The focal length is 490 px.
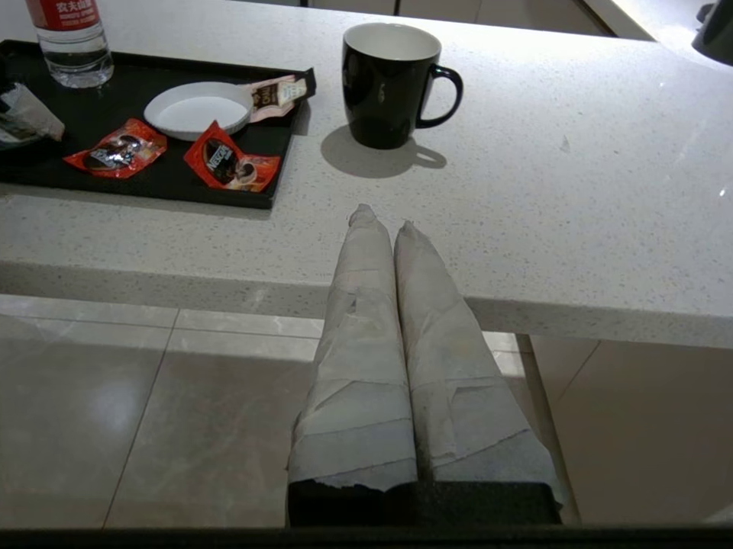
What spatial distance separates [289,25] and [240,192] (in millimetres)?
394

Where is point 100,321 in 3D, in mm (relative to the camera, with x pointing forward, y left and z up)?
(1271, 703, -124)

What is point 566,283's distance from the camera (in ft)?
1.272

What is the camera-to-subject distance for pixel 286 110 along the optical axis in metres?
0.490

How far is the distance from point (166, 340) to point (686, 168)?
116.2 cm

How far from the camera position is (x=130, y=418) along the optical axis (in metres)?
1.118

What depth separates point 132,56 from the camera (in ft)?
1.789

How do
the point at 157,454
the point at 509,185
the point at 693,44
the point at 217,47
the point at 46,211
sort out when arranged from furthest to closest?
the point at 157,454
the point at 693,44
the point at 217,47
the point at 509,185
the point at 46,211

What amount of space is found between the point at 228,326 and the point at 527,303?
1066 mm

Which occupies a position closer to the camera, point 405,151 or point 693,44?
point 405,151

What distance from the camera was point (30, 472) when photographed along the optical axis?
101.5cm

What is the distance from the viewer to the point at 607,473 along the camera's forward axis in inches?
36.06

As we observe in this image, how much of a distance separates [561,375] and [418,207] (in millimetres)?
842

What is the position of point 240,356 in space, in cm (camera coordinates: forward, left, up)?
(125.7, 32.6, -21.1)

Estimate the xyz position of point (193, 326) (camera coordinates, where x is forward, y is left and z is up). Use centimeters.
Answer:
(129.5, 46.1, -13.9)

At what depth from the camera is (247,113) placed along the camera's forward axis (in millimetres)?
476

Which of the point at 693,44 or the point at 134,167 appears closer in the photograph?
the point at 134,167

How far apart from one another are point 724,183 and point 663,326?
0.233m

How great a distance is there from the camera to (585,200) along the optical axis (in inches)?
18.44

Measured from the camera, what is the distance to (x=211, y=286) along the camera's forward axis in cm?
34.6

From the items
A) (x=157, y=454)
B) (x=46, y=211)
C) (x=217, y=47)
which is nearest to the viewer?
(x=46, y=211)

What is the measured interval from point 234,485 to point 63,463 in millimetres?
374

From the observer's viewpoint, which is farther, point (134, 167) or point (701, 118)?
point (701, 118)
